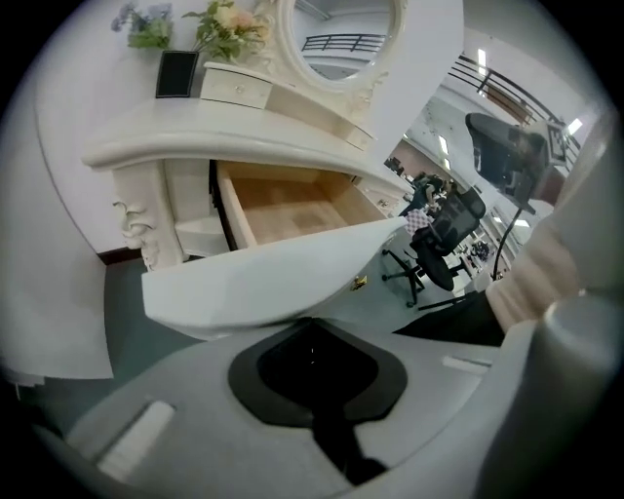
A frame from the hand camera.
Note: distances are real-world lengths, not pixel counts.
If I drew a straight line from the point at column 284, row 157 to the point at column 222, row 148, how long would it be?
9.4 cm
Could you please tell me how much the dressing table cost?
Sorry, the photo can't show its price.
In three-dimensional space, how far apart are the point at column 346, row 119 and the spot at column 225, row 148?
53.5 cm
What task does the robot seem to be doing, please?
It seems to be opening or closing a drawer of a dressing table.
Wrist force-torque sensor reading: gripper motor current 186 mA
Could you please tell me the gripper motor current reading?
186 mA
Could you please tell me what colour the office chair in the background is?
Black
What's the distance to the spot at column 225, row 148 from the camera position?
14.9 cm
